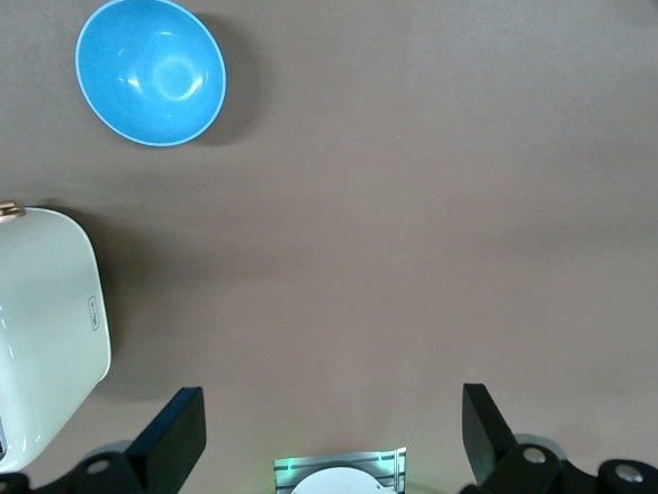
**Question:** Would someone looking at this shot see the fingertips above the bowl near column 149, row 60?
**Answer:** no

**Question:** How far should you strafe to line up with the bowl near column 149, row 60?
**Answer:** 211 mm left

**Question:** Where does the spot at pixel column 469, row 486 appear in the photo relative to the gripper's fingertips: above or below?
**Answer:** below

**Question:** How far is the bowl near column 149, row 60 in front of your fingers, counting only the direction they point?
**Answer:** 300 mm

